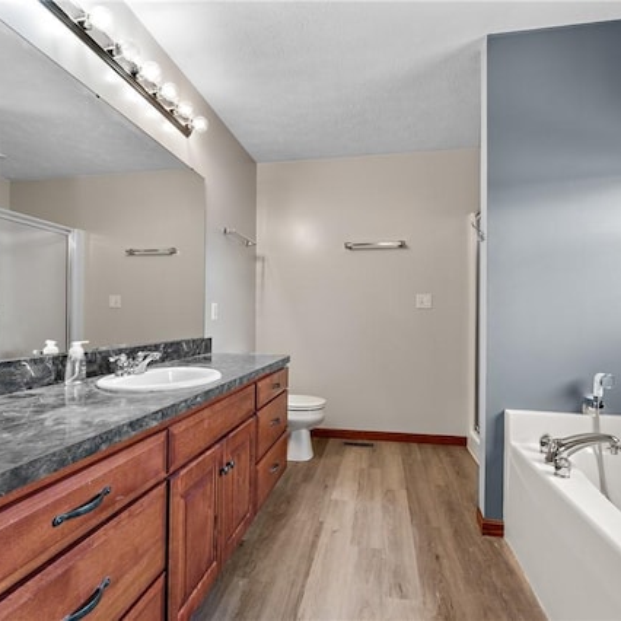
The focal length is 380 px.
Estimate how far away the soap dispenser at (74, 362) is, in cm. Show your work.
Endpoints: (77, 340), (74, 383)
Actual size ≈ 15.7 cm
Apparent size = sqrt((77 - 74)^2 + (383 - 340)^2) = 43 px
Distance from the camera = focal length * actual size / apparent size = 380 * 15.7 / 43 = 138.7 cm
